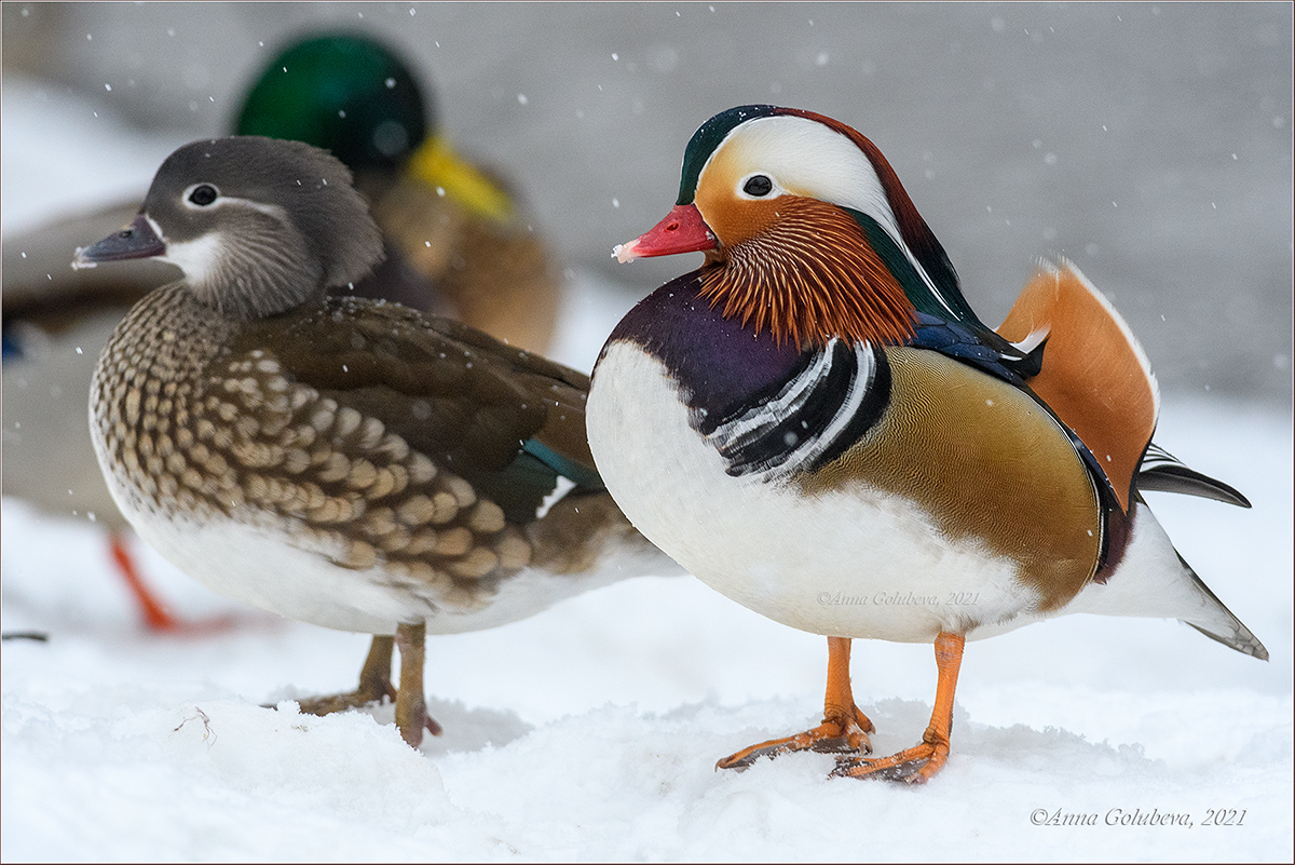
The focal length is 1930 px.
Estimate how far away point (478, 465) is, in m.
0.61
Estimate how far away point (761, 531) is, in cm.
52.1
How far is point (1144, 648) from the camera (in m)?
0.90
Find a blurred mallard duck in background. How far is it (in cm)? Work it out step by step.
Pixel: (413, 188)
Edges: (289, 48), (548, 343)
Span in the image = sqrt((548 - 289)**2 + (343 - 48)**2) = 393 px
Physical span ~ 20.0 cm
Depth = focal length * physical span / span in the image = 1930 * 20.0 / 393 = 98.2 cm
